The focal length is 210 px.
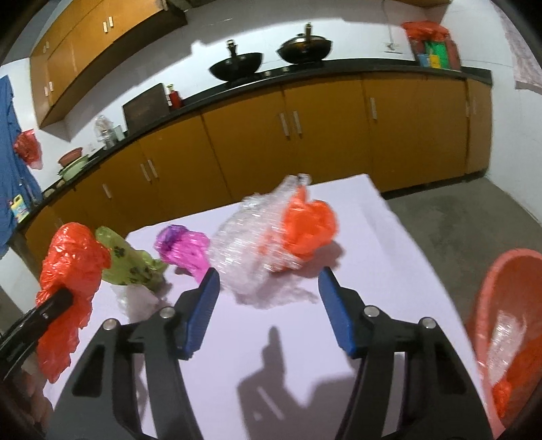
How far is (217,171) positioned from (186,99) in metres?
0.764

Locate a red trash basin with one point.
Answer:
[491, 298]

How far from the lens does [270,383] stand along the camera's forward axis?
13.9 cm

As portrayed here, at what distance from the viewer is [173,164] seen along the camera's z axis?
958 mm

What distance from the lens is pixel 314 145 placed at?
0.915m

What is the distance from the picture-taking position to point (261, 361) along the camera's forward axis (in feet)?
0.523

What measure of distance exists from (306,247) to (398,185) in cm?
111.8

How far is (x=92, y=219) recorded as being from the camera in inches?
44.71

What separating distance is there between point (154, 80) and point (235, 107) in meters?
0.961

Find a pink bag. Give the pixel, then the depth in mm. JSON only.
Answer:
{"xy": [183, 249], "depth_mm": 255}

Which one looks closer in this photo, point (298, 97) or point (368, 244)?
point (368, 244)

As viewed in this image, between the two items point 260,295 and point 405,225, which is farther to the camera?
point 405,225

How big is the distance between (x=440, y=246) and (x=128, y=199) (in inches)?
67.19

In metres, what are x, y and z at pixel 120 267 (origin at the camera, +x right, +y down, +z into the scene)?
(-0.164, 0.051, 0.182)

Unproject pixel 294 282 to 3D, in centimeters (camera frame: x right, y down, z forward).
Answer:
(2.8, 7.0, 22.8)

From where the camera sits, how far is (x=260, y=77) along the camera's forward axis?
0.949 meters

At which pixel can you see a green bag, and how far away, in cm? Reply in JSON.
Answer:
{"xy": [128, 264], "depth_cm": 19.0}

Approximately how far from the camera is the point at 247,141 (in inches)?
35.74

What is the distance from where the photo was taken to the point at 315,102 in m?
0.799

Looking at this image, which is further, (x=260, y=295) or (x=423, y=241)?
(x=423, y=241)
